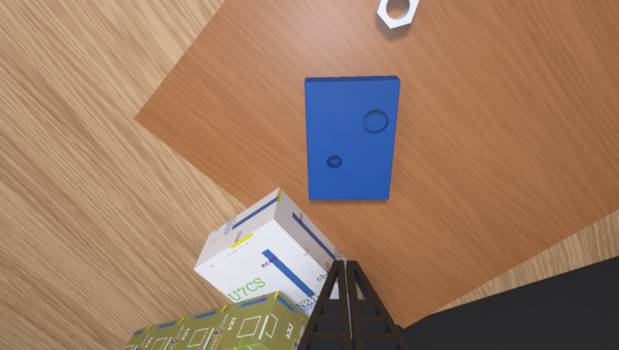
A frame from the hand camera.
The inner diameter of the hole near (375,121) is 1.6 cm.
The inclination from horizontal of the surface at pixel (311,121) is 0°.
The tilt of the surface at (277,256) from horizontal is 0°.
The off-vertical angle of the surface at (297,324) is 15°.
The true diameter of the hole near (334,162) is 1.0 cm.
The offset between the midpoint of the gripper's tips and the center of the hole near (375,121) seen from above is 2.8 cm.
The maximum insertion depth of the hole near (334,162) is 0.7 cm.
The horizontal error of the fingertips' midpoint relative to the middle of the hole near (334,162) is 1.5 cm.
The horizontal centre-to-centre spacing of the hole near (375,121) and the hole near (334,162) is 3.7 cm.
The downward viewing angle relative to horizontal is 61°.
